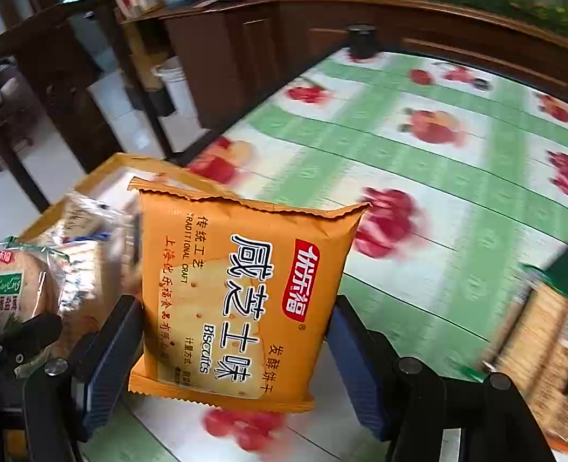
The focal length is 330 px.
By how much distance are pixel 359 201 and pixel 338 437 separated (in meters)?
0.213

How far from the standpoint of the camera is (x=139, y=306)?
0.331 ft

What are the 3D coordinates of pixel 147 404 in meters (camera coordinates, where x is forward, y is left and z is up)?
(0.208, 0.096, -0.131)

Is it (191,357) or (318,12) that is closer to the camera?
(191,357)

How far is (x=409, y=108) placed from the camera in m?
0.418

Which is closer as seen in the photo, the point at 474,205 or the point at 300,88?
the point at 474,205

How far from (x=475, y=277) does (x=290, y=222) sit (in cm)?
22.0

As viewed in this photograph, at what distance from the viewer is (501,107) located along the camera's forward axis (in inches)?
15.72

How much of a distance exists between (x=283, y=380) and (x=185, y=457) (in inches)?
5.52

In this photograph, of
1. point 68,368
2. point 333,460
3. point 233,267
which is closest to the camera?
point 68,368

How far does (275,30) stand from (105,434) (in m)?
1.497

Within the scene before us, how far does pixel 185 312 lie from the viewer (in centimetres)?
10.2

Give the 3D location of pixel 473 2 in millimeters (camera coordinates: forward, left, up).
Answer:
(826, -716, 770)

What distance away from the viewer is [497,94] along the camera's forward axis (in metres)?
0.424

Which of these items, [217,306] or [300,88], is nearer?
[217,306]

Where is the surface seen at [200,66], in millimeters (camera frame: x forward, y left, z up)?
(1472, 398, 821)

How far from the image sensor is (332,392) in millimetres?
207

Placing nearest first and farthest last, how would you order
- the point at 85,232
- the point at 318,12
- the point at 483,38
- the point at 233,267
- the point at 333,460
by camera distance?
the point at 233,267 → the point at 333,460 → the point at 85,232 → the point at 483,38 → the point at 318,12

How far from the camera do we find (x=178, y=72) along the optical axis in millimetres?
1711

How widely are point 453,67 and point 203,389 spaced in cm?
61.6

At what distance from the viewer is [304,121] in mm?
423

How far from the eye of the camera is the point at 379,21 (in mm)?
1033

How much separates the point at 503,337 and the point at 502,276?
57 mm
